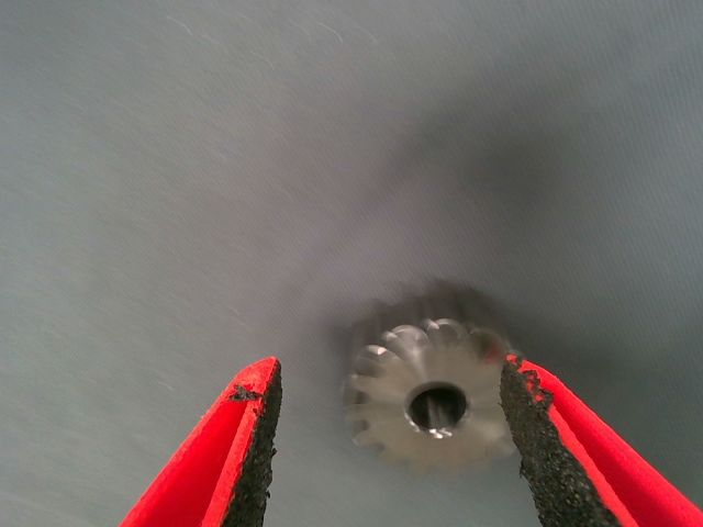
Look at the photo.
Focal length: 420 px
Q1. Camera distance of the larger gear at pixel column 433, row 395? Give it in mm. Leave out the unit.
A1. 116

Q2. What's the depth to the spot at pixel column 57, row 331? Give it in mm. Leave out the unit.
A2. 144

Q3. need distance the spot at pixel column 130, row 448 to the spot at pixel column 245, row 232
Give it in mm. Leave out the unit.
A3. 105

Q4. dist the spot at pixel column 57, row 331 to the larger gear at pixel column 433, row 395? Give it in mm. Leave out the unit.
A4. 128

